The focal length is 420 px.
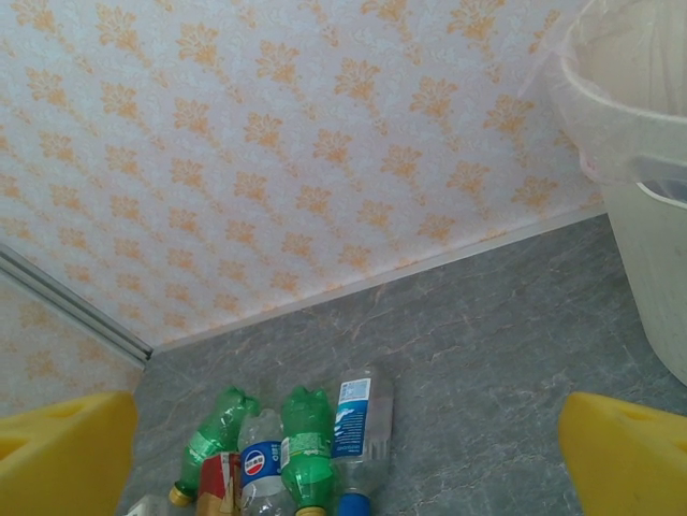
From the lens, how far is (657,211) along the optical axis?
23.1 centimetres

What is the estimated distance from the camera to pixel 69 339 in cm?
81.9

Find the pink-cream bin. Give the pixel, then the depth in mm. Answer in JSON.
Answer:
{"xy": [633, 161], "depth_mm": 217}

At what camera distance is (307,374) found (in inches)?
24.23

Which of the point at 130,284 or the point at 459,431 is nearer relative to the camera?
the point at 459,431

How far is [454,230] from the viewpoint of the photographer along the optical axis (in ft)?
2.073

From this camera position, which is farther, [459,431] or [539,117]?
[539,117]

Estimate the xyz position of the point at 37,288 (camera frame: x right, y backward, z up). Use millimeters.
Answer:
(-582, -778, -64)

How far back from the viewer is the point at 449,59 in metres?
0.470

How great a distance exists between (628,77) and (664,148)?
0.176 m

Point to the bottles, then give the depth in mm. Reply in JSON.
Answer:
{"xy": [307, 441], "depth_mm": 466}

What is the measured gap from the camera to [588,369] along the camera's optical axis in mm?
418

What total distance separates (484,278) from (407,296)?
11.4 cm

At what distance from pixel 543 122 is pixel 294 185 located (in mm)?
336

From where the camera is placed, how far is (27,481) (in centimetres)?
6.3

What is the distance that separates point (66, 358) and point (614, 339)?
2.976 ft

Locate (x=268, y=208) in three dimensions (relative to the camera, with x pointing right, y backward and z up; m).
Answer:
(-0.120, -0.639, 0.071)

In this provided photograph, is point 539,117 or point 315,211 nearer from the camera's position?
point 539,117

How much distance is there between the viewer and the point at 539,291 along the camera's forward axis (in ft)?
1.665
